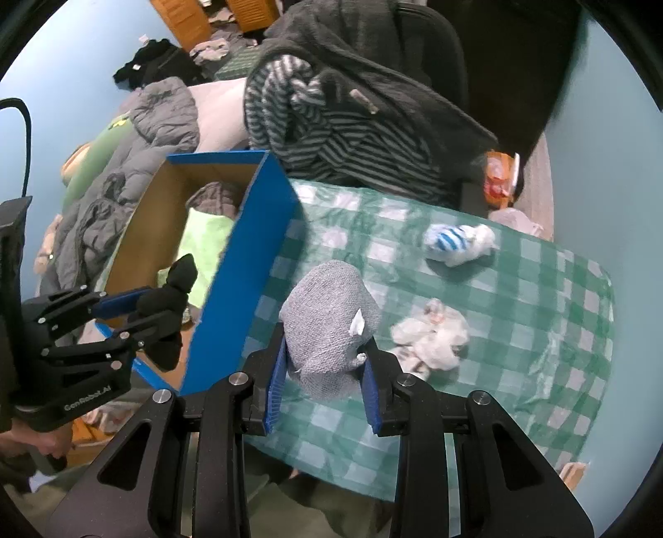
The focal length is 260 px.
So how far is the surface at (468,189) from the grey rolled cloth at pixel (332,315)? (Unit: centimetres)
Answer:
Just about 42.9cm.
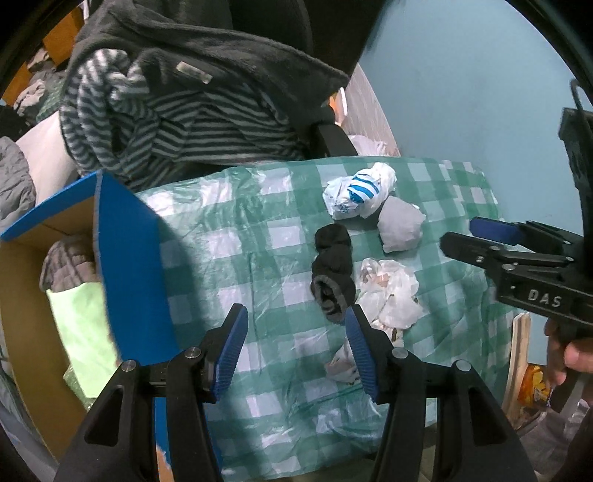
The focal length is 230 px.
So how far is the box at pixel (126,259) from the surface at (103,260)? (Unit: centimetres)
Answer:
Just about 3.4cm.
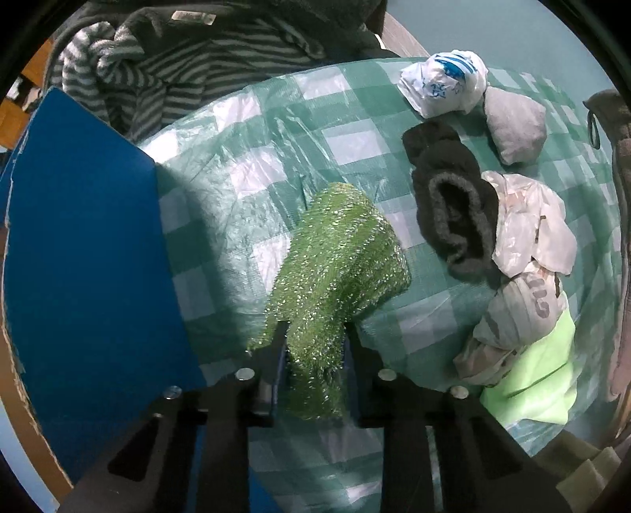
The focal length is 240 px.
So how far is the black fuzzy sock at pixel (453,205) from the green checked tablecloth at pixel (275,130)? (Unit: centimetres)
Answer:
Just about 11.8cm.
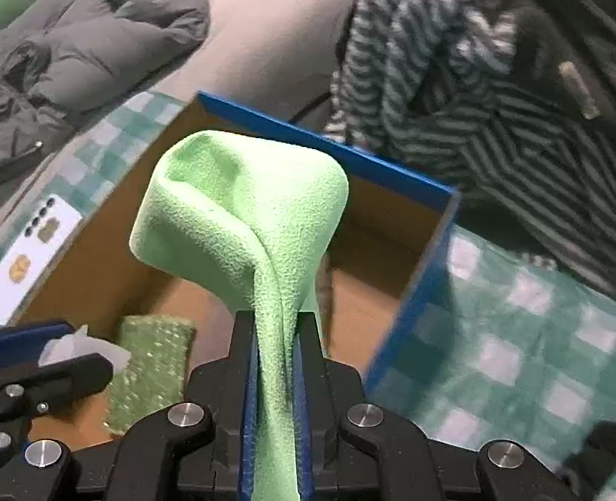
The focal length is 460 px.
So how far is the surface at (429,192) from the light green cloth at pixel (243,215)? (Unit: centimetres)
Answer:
Just about 17.1cm.
